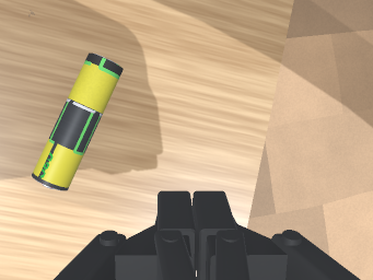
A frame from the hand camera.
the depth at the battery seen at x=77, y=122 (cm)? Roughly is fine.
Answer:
15 centimetres
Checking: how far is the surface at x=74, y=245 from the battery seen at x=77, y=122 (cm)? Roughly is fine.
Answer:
5 centimetres
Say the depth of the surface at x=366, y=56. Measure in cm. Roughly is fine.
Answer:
19 centimetres
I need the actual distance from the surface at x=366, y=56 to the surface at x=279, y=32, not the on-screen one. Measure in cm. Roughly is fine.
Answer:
4 centimetres
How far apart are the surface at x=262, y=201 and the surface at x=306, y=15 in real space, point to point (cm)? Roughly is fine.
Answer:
8 centimetres
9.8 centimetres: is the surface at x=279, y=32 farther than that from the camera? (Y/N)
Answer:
Y
